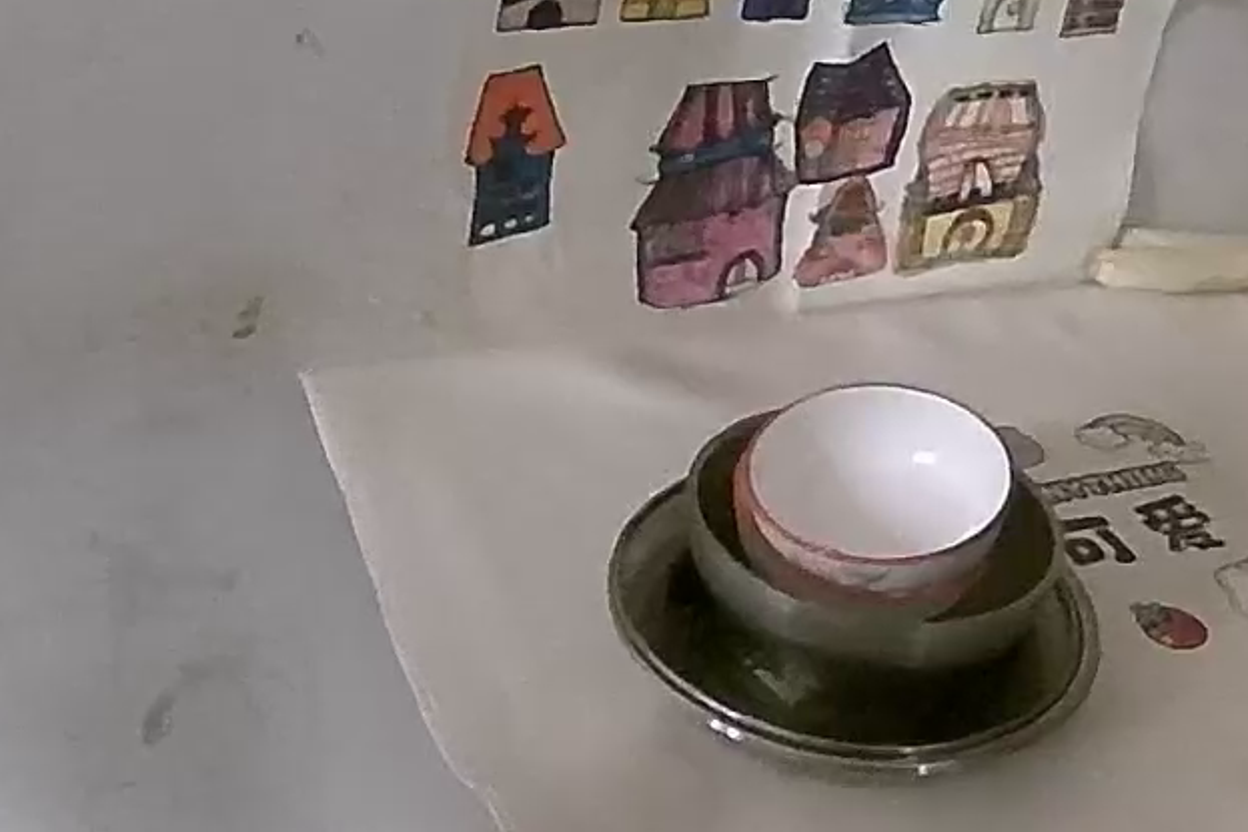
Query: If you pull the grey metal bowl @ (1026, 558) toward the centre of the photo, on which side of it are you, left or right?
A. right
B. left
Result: B
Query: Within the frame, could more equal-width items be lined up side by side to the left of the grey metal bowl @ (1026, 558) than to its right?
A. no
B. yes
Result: B
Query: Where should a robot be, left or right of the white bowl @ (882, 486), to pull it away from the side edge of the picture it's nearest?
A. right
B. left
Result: B
